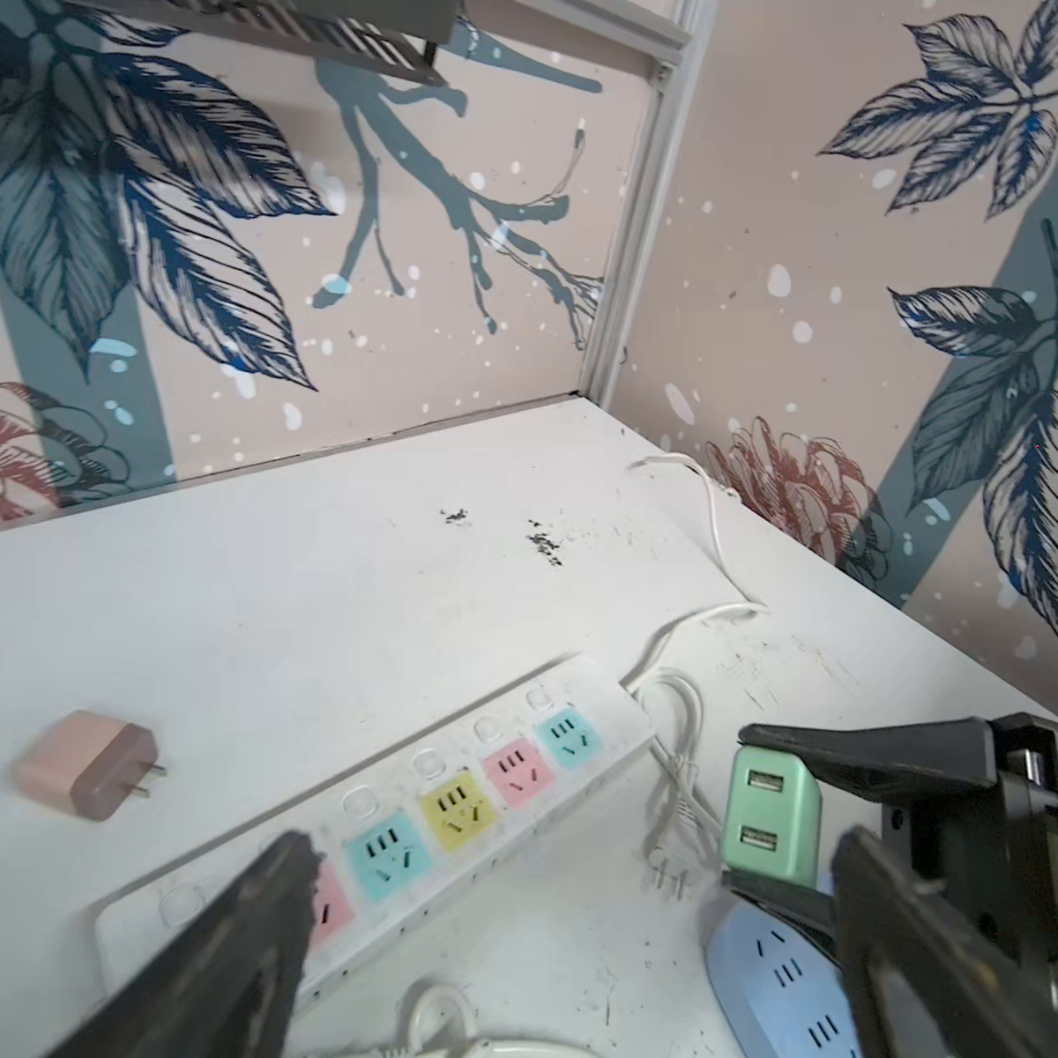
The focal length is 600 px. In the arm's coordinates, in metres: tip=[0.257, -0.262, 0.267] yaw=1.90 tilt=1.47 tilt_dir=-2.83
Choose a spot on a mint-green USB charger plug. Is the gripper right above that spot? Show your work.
Mint-green USB charger plug: at (771, 816)
Spot straight below the gripper: below the picture
Offset right in the picture ≈ 0.091 m
Offset up in the picture ≈ 0.068 m
Picture right, in the arm's axes = (cos(yaw), sin(yaw)) = (cos(1.90), sin(1.90)) = (-0.323, 0.946)
Picture up, in the arm's axes = (-sin(yaw), cos(yaw)) = (-0.946, -0.323)
Move = offset right * picture right + offset up * picture up = 0.091 * (-0.323, 0.946) + 0.068 * (-0.946, -0.323) = (-0.094, 0.064) m
Goal = tip + move = (0.257, -0.262) + (-0.094, 0.064) = (0.163, -0.198) m
Length of the move = sqrt((-0.094)^2 + 0.064^2) = 0.114 m
Lined up (within 0.02 m)? 0.114 >= 0.02, so no
